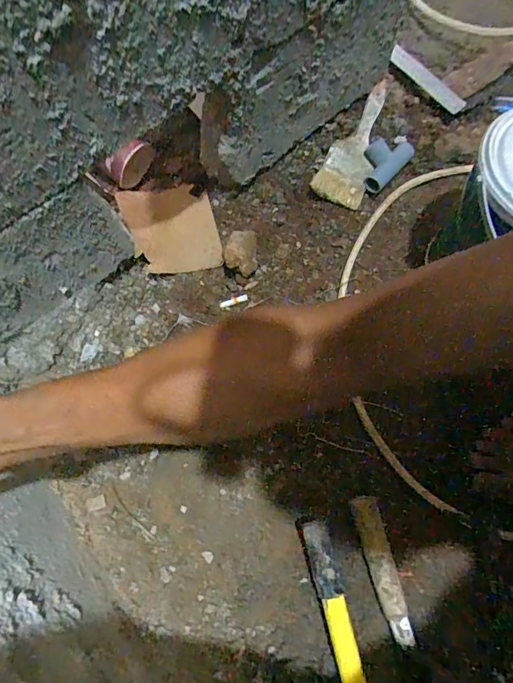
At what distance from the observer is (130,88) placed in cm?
37.6

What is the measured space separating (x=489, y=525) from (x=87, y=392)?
49.7 cm

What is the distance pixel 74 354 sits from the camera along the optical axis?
610 mm

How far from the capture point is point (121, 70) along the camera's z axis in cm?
35.7

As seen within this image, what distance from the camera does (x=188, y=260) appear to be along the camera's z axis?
2.032 feet

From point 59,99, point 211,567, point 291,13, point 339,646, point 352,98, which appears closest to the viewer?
point 59,99

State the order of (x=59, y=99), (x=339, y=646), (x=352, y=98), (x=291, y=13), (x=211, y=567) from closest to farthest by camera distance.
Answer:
(x=59, y=99) < (x=291, y=13) < (x=339, y=646) < (x=211, y=567) < (x=352, y=98)

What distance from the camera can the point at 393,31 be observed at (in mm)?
535

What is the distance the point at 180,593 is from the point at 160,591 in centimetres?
2.5

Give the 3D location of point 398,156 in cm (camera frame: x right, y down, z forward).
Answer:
(21.2, -27.6, 62.9)

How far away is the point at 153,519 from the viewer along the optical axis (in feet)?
1.765

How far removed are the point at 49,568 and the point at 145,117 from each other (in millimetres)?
468

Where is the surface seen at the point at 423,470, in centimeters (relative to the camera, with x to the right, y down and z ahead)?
(21.2, 16.3, 53.4)

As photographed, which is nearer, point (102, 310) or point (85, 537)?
point (85, 537)

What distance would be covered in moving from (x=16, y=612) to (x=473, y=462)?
506 mm

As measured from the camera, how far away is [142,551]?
0.525 m

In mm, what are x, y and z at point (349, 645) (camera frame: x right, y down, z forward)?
(99, 327, 452)

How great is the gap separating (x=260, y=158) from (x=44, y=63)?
0.324 meters

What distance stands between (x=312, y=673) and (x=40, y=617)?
0.308 m

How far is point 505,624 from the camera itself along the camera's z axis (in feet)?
1.603

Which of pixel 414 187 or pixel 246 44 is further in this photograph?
pixel 414 187

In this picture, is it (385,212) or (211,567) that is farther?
(385,212)

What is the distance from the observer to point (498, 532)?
1.672ft
